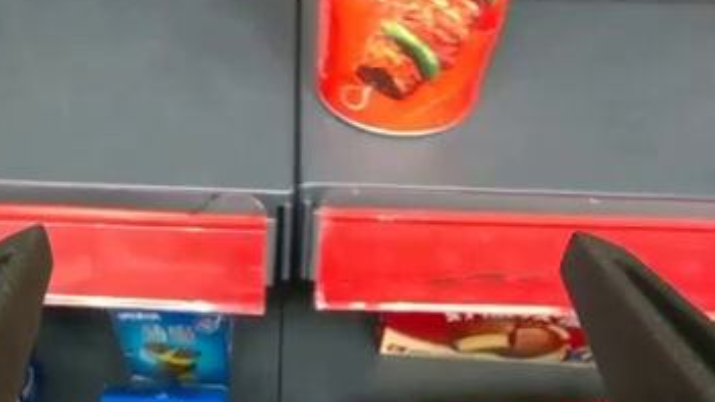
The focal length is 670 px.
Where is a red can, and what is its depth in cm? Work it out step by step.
Pixel: (418, 7)
Endpoints: (320, 20), (504, 20)
Size in pixels = 504 - 320 = 184 px
Real size ≈ 6.5 cm
Depth = focal length * real size / size in pixels = 670 * 6.5 / 184 = 23.7 cm
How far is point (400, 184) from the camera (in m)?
0.248
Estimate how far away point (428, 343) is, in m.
0.644
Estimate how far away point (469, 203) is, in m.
0.248
